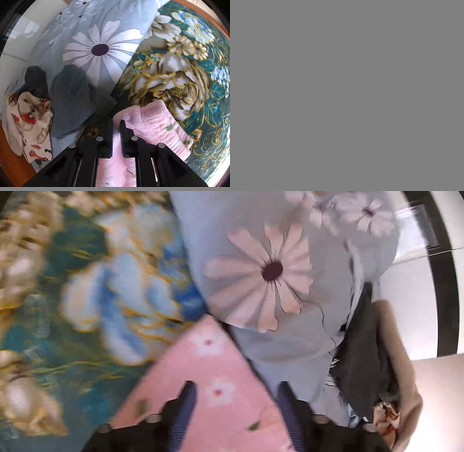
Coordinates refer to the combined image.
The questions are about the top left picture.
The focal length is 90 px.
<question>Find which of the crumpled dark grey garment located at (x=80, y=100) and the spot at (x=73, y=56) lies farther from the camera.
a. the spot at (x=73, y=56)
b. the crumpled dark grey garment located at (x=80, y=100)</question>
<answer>a</answer>
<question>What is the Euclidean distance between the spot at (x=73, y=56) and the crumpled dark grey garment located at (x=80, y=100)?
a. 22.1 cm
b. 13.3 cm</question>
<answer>b</answer>
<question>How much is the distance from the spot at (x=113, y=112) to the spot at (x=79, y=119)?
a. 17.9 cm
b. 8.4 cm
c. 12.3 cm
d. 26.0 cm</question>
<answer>b</answer>
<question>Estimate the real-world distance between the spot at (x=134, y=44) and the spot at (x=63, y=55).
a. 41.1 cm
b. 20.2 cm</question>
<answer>b</answer>
